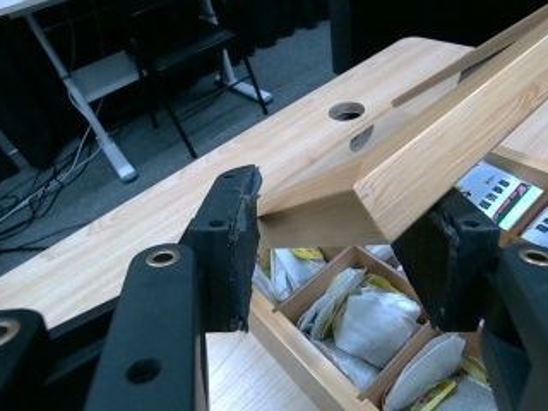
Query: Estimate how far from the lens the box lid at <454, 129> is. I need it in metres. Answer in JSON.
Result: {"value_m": 0.08}
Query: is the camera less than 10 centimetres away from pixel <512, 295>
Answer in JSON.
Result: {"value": true}
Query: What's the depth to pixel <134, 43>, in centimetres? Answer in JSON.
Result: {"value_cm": 147}
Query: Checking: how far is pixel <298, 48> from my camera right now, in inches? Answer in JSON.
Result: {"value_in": 97}
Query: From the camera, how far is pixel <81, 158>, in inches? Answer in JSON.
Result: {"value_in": 76}
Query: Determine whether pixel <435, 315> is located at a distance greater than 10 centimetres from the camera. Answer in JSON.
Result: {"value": false}
